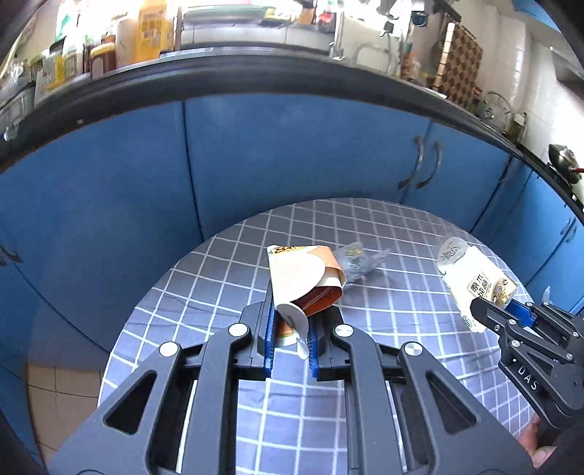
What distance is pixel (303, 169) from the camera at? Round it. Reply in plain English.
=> 28 cm from the camera.
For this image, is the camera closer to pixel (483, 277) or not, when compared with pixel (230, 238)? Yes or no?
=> Yes.
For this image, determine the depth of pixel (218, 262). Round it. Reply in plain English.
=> Roughly 21 cm from the viewpoint.
